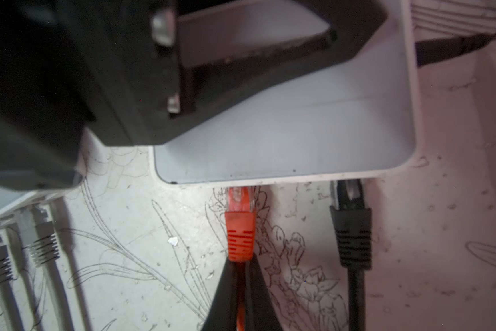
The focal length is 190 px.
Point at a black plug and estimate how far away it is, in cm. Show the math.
Location: (352, 228)
Endpoints: (339, 257), (371, 252)
Size in pixels = √((371 - 339)² + (257 - 252)²) = 32 px
True size ≈ 1.2 cm
Distance = focal length × true size / size in pixels = 190 × 1.2 / 32 = 7.1 cm
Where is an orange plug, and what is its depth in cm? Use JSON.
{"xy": [239, 234], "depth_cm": 8.5}
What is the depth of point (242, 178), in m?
0.077
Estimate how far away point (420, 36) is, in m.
0.082
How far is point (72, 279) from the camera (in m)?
0.123
